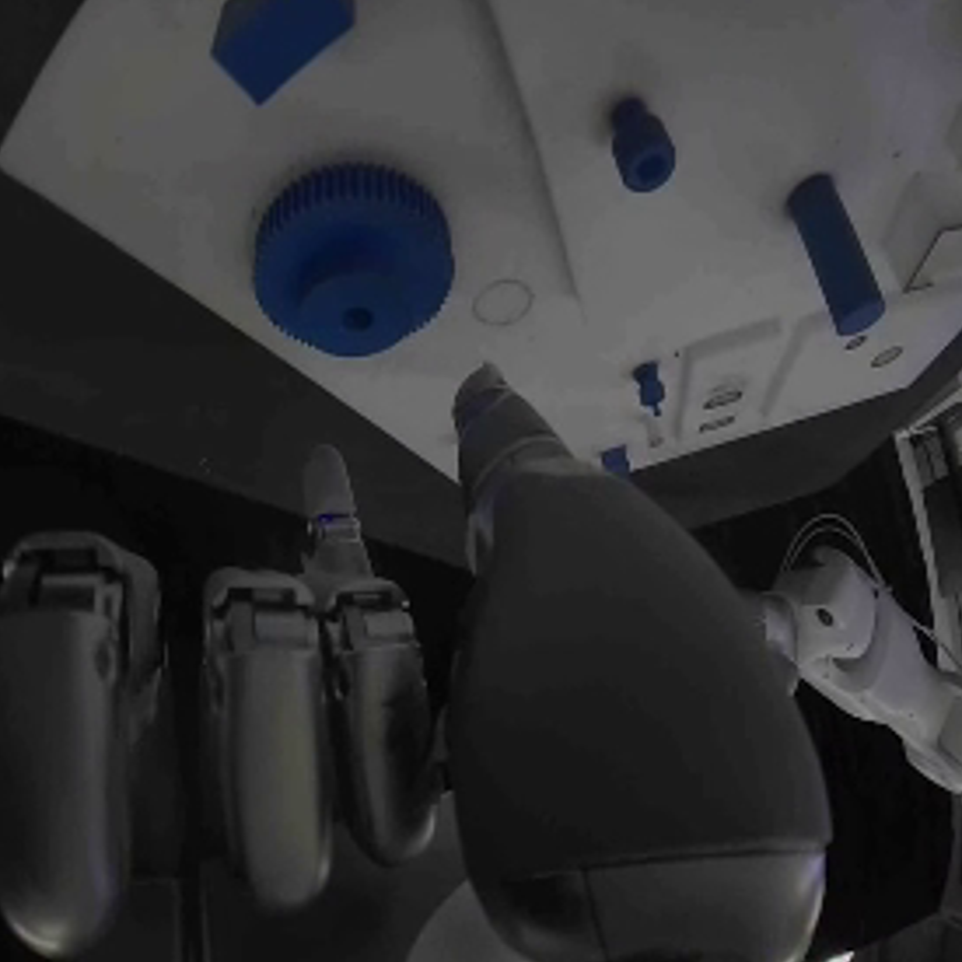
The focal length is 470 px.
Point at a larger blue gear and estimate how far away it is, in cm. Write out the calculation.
Position in the image: (348, 264)
Edge pixels: (355, 166), (355, 355)
Apparent size = 355 - 166 = 189 px
True size: about 5.0 cm
Distance = focal length * true size / apparent size = 470 * 5.0 / 189 = 12.4 cm
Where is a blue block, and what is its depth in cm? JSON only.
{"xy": [285, 22], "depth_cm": 5.5}
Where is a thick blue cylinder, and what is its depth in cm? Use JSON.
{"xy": [844, 274], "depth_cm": 9.6}
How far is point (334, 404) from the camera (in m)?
0.220
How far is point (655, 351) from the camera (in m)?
0.211
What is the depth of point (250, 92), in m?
0.064
